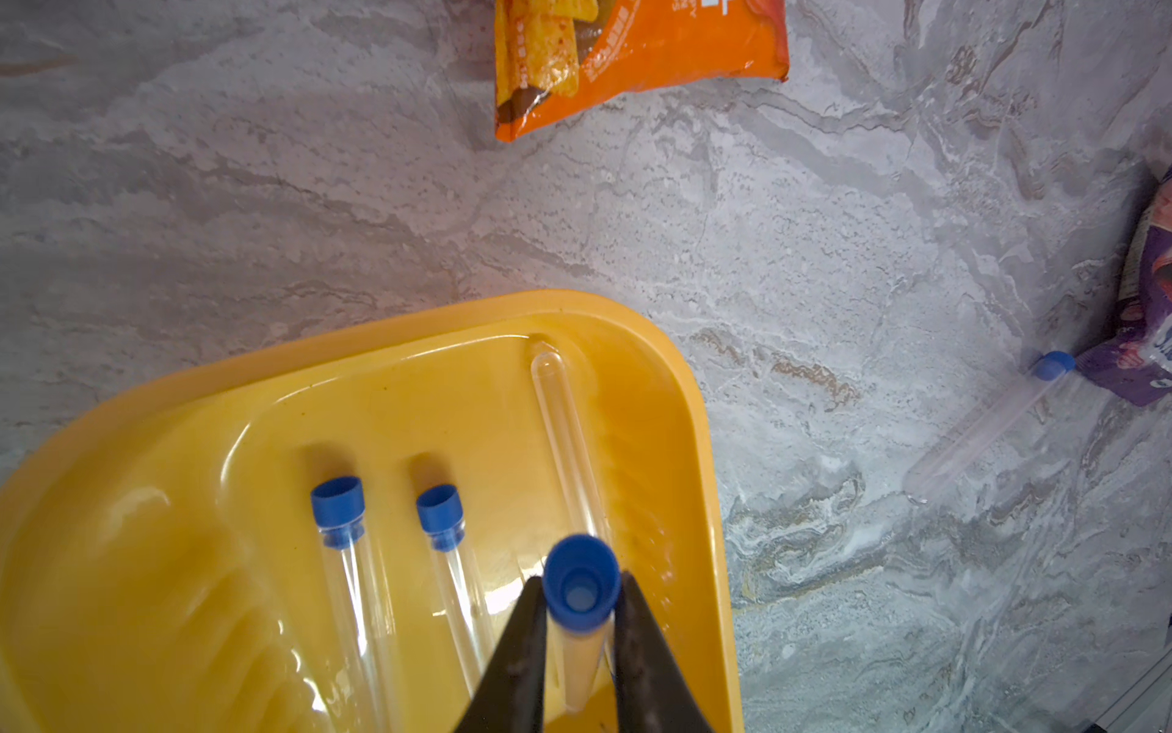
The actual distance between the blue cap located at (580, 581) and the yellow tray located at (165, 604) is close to 11.6 cm.
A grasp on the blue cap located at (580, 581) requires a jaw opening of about 1.6 cm.
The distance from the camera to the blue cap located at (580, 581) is 8.8 cm.
